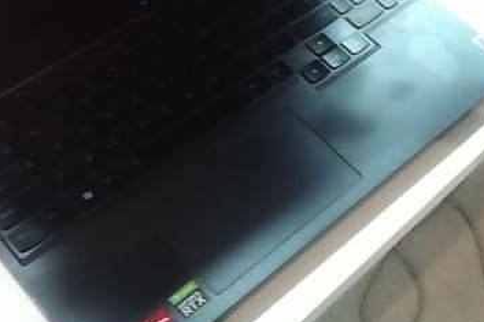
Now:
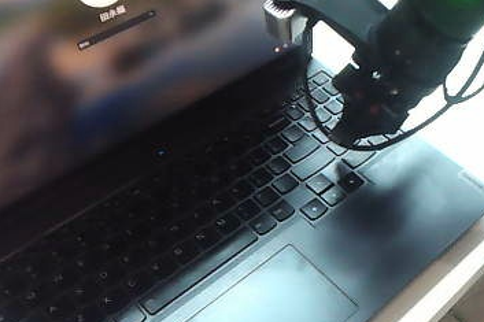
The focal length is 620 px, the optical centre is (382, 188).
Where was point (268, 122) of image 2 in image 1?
out of view
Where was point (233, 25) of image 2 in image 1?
out of view
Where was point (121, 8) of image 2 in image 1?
out of view
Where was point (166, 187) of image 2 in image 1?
[151, 40]
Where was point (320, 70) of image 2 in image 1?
out of view
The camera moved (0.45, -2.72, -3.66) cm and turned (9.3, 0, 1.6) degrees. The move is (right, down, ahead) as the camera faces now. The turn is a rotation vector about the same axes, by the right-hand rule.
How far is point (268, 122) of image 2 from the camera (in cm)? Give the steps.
Same point in image 1: out of view, so can't triangulate
Depth ≈ 54.9 cm
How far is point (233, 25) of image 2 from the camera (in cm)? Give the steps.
Same point in image 1: out of view, so can't triangulate
Depth ≈ 50.8 cm
